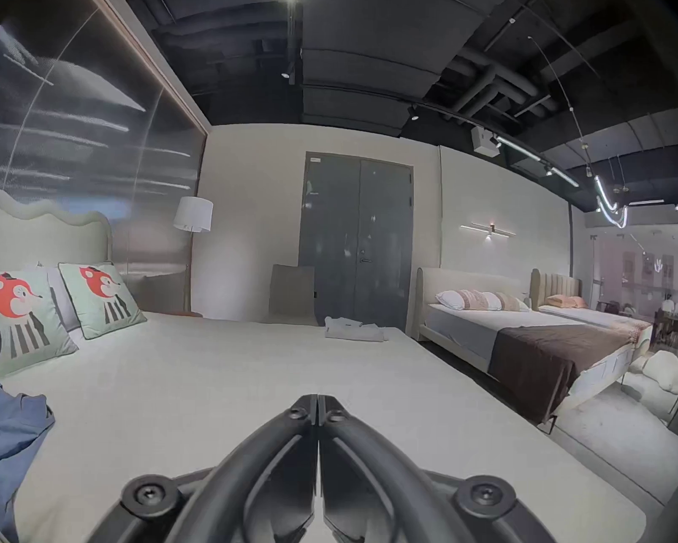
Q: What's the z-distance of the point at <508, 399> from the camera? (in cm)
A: I'd estimate 126.5 centimeters.
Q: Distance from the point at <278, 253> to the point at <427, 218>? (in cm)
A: Roughly 203.0 centimeters in a straight line.
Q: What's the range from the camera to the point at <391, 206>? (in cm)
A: 304.5 centimeters from the camera.
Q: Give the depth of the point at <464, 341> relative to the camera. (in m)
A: That's 1.964 meters.
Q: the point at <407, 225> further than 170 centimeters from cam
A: yes
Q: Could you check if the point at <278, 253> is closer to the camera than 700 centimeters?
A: yes
